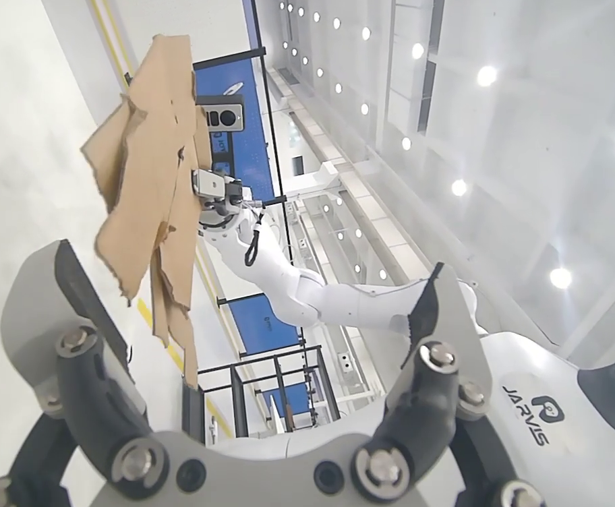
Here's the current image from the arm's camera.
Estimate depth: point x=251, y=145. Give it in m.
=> Approximately 3.09 meters
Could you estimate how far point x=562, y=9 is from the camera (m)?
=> Approximately 3.33 meters
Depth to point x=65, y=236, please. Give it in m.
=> Approximately 0.35 meters
